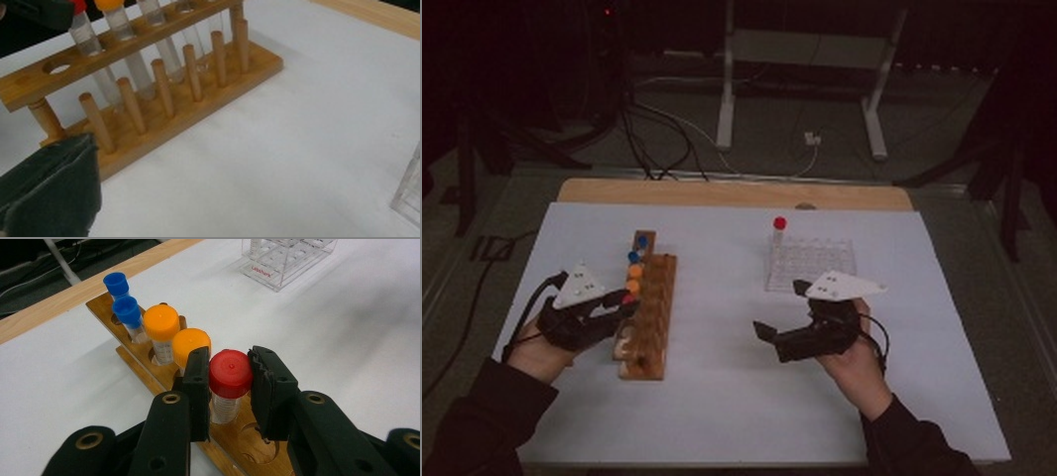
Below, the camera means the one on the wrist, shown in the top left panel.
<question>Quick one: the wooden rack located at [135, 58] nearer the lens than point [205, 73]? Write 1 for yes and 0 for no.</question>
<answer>1</answer>
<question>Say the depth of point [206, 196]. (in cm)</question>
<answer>26.0 centimetres</answer>
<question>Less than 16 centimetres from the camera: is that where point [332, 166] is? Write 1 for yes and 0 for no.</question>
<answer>0</answer>
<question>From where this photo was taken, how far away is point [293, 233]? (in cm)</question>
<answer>22.8 centimetres</answer>
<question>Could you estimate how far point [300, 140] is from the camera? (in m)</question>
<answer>0.288 metres</answer>
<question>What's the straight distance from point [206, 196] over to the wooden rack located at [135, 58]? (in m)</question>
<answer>0.130 metres</answer>
